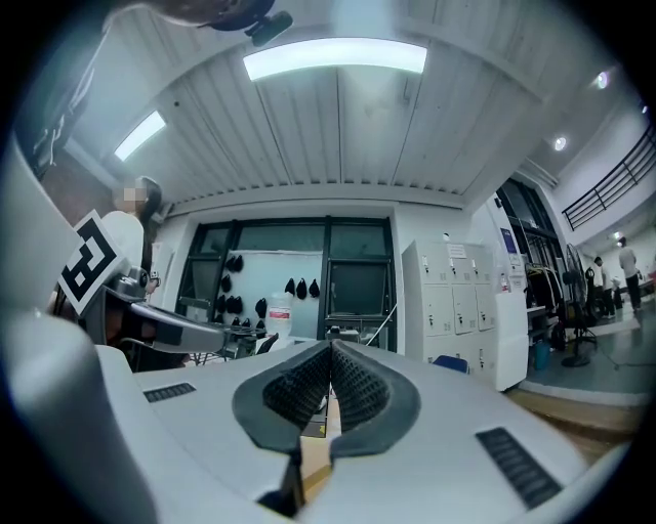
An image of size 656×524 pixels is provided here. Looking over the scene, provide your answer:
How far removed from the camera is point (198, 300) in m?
2.399

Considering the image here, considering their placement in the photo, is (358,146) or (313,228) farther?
(313,228)

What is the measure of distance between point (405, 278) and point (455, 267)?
0.594 meters

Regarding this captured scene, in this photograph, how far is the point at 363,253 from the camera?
2.623m

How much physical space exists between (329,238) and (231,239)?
1994 mm

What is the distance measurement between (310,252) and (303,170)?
1328 mm

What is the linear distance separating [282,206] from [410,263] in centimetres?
217.5

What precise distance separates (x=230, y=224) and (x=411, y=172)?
3.576m

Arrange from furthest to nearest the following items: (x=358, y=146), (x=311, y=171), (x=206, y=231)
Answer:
(x=206, y=231) > (x=311, y=171) > (x=358, y=146)

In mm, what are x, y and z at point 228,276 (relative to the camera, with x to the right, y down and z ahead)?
(-1879, 248, 2565)

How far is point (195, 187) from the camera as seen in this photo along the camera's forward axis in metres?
2.347

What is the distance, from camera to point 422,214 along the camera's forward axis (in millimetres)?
2303

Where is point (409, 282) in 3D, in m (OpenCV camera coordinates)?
(0.904, 0.224, 1.658)

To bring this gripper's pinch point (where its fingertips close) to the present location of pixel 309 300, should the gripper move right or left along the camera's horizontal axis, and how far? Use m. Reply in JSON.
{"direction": "left", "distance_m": 0.315}

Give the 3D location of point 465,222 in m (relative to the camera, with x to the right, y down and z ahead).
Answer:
(2.423, -0.732, 2.219)

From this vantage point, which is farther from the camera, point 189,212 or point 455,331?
point 189,212

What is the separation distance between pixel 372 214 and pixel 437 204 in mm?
1156

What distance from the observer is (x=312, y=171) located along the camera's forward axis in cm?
221.3

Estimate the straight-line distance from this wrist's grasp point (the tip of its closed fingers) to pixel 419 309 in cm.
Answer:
157.4

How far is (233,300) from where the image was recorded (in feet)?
7.911

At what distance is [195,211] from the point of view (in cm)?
264.7

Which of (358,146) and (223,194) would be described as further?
(223,194)

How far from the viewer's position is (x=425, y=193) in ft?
7.661

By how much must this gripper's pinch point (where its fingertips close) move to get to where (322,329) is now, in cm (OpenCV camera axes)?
(-10.3, 87.2, 198.5)

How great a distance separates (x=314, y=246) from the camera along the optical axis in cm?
269.1

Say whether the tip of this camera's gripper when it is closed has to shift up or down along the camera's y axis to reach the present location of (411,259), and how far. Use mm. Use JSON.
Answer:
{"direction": "up", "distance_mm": 97}

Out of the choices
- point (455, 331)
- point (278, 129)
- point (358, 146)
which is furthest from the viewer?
point (358, 146)
